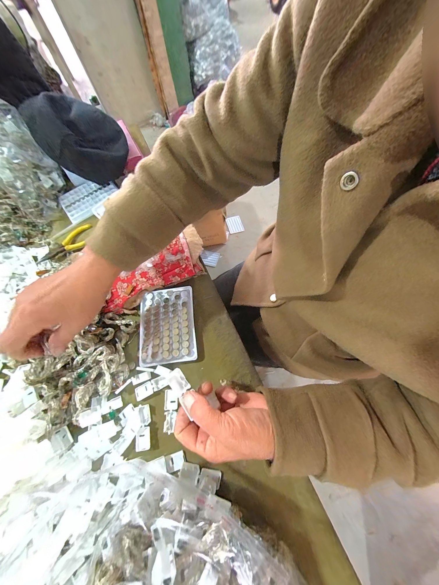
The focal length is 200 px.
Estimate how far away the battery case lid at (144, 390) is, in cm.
30.5
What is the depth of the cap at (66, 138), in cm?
44.2
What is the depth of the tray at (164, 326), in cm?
33.7
